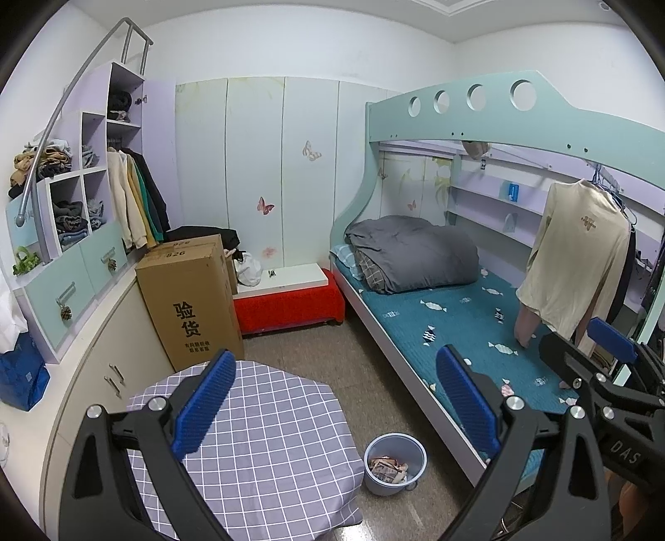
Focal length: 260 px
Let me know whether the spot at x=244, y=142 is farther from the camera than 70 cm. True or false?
True.
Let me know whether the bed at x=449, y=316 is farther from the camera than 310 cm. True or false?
False.
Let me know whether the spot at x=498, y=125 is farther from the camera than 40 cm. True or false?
True.
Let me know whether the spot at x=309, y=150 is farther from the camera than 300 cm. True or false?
False.
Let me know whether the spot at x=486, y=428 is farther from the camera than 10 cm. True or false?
False.
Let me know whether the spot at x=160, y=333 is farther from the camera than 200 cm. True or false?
False.
